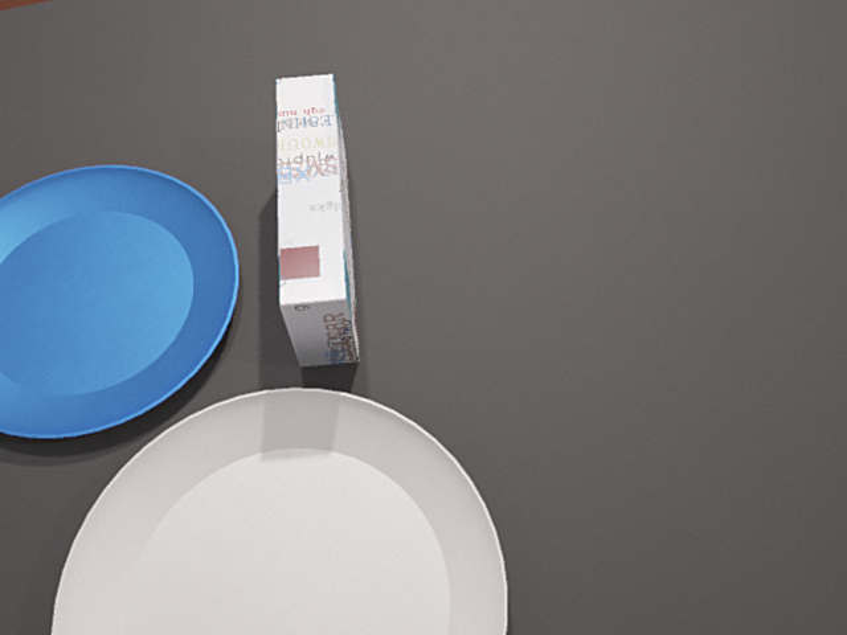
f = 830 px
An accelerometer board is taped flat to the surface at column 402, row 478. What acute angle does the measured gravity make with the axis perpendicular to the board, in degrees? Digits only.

31

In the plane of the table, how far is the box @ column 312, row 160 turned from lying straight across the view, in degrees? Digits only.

84

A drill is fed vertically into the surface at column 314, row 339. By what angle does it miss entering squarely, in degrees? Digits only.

90

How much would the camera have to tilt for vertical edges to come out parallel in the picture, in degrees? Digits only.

61

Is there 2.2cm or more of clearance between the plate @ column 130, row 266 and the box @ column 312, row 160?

Yes

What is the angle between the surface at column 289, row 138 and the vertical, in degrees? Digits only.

90

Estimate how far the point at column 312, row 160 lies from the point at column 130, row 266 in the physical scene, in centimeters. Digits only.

14.5

